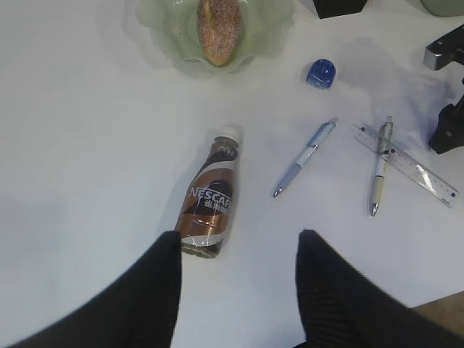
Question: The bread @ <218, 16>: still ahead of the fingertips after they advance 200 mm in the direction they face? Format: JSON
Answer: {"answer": true}

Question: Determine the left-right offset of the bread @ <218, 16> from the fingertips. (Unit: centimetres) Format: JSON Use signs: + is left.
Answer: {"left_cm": 2.4}

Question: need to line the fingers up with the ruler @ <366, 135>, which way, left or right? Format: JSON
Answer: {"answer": "right"}

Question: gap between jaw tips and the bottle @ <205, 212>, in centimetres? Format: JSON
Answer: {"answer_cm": 28.3}

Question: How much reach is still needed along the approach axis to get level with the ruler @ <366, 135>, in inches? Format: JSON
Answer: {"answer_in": 15.1}

